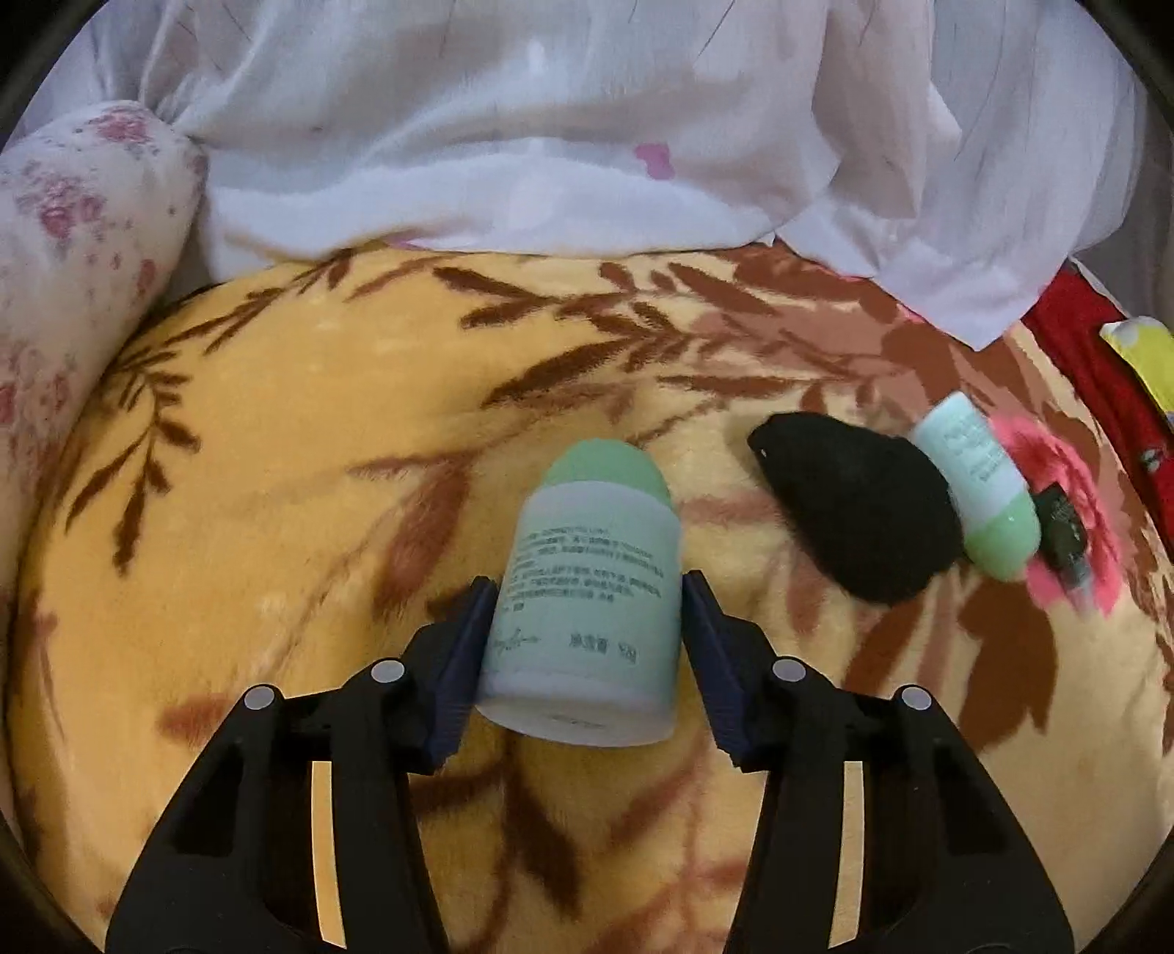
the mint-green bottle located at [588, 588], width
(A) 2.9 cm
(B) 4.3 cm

(B) 4.3 cm

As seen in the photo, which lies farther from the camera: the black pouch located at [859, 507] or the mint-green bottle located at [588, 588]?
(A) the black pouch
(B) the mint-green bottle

(A) the black pouch

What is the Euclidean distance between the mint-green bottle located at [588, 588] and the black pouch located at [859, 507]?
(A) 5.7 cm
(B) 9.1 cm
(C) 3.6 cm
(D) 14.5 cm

(B) 9.1 cm

